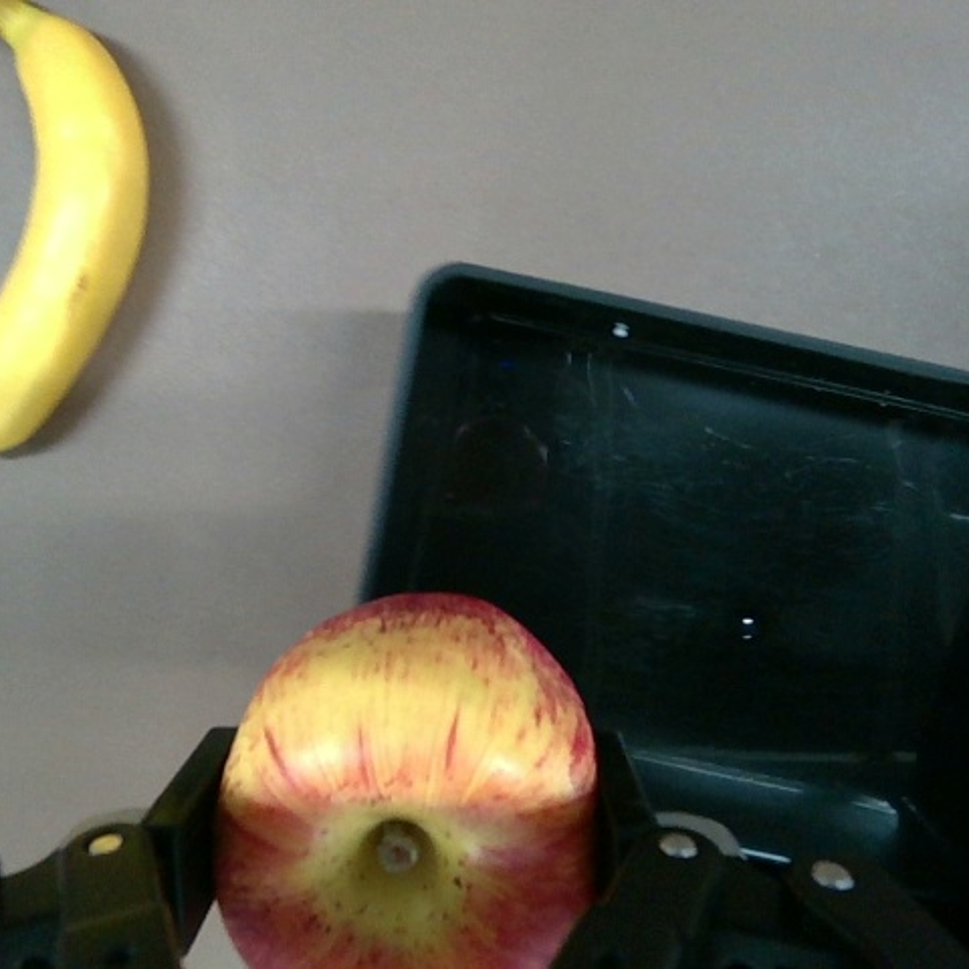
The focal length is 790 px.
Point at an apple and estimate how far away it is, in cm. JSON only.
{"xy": [408, 788], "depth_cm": 11.5}
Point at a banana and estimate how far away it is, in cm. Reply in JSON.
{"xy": [41, 332], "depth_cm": 31.0}
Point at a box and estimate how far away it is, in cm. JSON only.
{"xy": [804, 560], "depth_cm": 33.9}
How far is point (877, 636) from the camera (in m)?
0.343
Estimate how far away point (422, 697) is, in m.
0.118
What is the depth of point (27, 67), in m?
0.301
